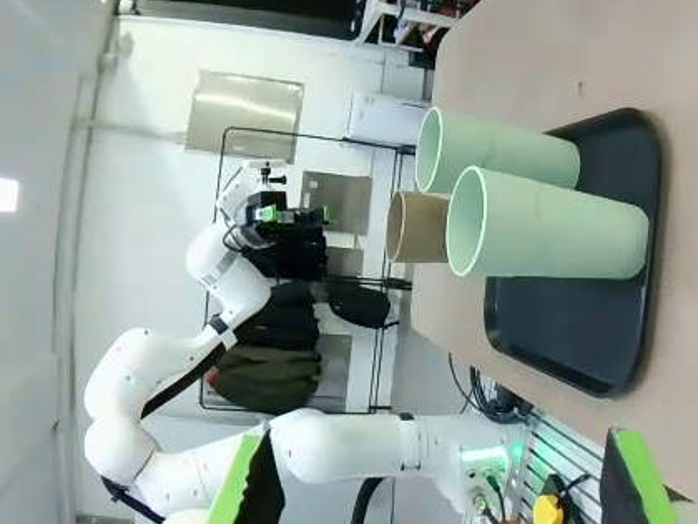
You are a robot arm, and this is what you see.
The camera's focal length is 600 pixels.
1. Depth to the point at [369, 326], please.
Around 4.073m.
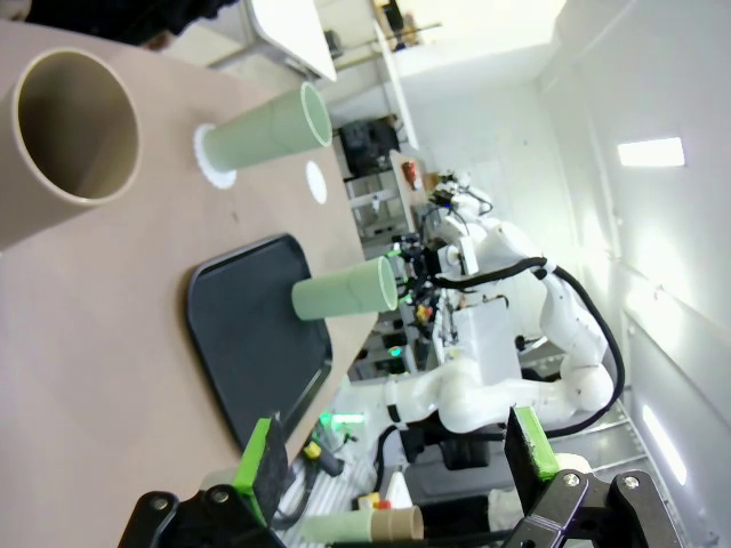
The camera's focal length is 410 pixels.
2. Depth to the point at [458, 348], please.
Around 2.495m.
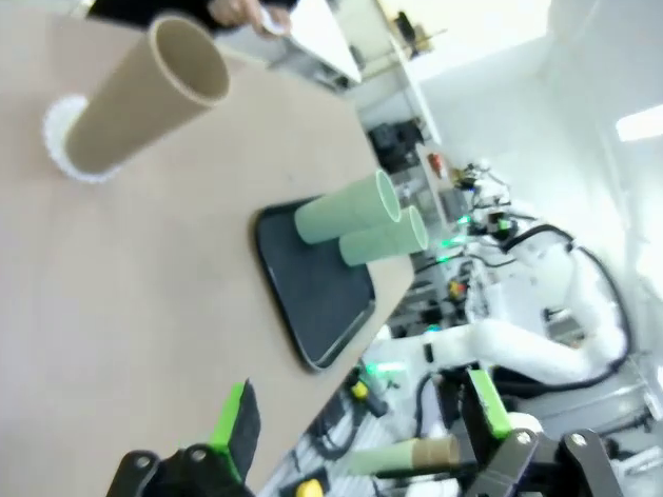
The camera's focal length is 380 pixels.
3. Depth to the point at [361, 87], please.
Around 3.949m.
